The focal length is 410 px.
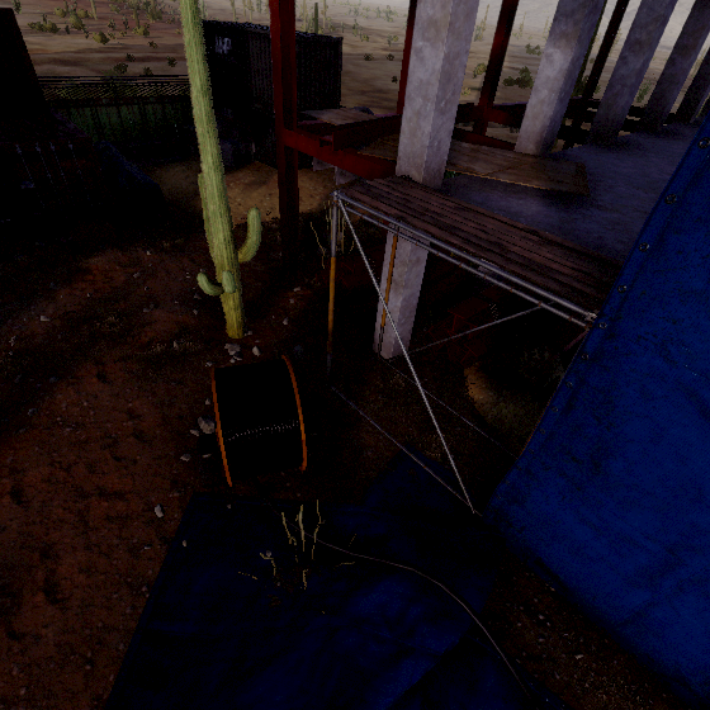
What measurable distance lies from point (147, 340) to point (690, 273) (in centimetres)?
950

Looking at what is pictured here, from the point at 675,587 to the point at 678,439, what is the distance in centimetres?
192

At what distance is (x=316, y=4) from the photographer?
44.1 metres

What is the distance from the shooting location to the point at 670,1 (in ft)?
31.6

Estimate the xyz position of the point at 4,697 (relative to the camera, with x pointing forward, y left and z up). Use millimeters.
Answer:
(4461, 3929, -3849)

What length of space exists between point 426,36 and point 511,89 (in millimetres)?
78413

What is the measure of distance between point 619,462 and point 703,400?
1112 mm

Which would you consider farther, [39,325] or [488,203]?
[39,325]

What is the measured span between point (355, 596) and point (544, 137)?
963 centimetres

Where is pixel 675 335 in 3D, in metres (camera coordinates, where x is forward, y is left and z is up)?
(3.45, -2.75, 0.16)

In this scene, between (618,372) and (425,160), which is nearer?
(618,372)

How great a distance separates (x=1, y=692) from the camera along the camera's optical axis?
449 cm

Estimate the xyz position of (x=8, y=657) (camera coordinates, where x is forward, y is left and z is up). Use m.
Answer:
(4.74, 4.12, -3.60)

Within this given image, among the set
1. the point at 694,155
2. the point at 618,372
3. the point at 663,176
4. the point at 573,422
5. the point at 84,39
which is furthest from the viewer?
the point at 84,39

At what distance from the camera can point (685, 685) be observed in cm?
470

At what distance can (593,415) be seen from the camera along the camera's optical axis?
168 inches

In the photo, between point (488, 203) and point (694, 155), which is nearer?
point (694, 155)

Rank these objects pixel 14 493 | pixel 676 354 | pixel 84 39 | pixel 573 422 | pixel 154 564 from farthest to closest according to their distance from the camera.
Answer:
1. pixel 84 39
2. pixel 14 493
3. pixel 154 564
4. pixel 573 422
5. pixel 676 354

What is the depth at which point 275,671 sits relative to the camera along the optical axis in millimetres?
4731

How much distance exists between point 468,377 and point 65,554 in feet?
25.9

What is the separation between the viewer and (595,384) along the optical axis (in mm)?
4144

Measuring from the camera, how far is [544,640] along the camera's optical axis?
524 centimetres

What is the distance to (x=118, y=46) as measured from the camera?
6530 cm
